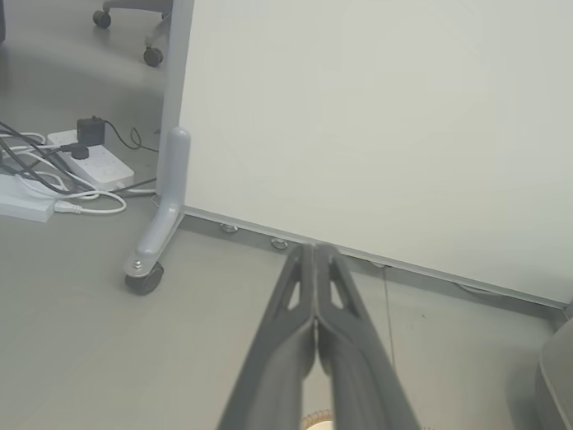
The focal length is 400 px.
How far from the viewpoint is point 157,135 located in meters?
1.225

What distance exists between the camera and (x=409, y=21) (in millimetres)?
593

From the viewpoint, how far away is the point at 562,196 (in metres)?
0.730

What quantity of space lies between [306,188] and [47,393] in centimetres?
52.0

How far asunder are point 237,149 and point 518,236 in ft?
1.956

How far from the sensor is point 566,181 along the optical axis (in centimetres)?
71.3

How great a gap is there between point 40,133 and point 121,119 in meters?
0.227

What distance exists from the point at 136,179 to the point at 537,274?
0.963m

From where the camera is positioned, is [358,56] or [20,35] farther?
[20,35]

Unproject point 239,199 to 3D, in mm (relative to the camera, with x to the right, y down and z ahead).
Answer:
(-91, -29, 812)

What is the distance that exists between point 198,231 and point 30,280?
1.058 ft

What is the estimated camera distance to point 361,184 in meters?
0.759

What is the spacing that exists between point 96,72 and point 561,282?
1573mm

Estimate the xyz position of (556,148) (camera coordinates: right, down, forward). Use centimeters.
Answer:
(48.7, -12.0, 67.8)

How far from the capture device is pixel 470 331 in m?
0.850

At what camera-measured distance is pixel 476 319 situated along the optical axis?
2.905 ft

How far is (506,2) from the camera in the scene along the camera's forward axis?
56.1 centimetres

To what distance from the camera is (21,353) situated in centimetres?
59.5

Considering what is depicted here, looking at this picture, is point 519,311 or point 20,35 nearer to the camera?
point 519,311

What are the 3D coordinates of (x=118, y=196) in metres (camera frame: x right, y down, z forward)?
(-0.371, -0.040, 0.930)

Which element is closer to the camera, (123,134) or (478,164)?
(478,164)

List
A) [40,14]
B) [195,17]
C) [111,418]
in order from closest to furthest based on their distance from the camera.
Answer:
[111,418], [195,17], [40,14]

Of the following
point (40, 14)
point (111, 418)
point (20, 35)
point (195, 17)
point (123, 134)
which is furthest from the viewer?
point (40, 14)
